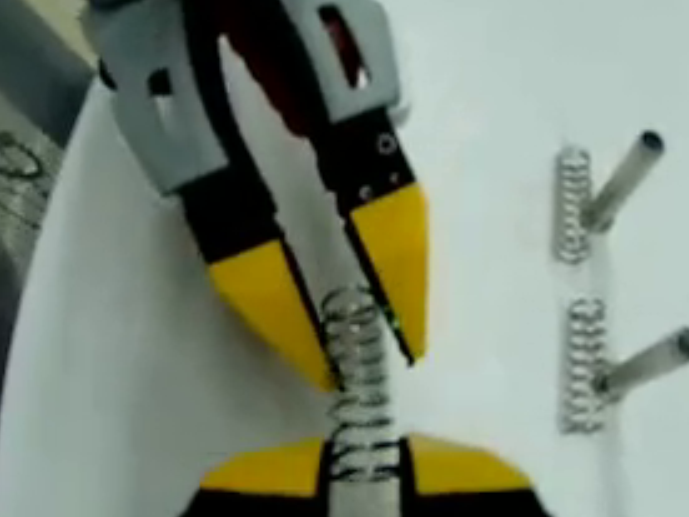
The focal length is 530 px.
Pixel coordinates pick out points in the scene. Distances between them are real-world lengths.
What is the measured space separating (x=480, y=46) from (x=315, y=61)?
167 mm

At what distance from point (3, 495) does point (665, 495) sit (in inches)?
10.29

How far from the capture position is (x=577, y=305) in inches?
7.80

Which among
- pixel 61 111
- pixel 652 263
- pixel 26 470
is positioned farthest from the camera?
pixel 61 111

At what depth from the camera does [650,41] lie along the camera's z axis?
26.9 cm

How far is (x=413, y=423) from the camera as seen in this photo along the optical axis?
0.596 feet

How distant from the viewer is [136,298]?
20.3 cm

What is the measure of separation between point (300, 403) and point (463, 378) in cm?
6.0

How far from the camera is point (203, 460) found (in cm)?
17.6

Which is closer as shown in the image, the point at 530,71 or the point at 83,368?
the point at 83,368

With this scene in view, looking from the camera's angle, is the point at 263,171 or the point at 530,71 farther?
the point at 530,71

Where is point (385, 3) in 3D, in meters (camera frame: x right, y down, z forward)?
(0.023, -0.146, 0.277)

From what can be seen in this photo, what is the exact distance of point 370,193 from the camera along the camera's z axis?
137 mm

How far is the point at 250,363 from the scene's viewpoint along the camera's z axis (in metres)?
0.19

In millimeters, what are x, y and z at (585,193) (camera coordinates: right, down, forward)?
(108, -27, 217)

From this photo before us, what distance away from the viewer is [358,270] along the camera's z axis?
0.681 ft

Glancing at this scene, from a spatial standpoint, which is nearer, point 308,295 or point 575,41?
point 308,295

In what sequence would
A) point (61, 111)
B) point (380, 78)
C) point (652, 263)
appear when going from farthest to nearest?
1. point (61, 111)
2. point (652, 263)
3. point (380, 78)

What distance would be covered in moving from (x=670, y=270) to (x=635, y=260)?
1.9cm

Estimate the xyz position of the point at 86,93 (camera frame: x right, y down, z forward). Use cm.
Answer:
(-14.6, -8.8, 25.9)

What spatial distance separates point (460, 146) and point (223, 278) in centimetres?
14.1

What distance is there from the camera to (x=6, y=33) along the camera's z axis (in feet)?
0.68

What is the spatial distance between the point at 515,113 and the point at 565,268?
84mm
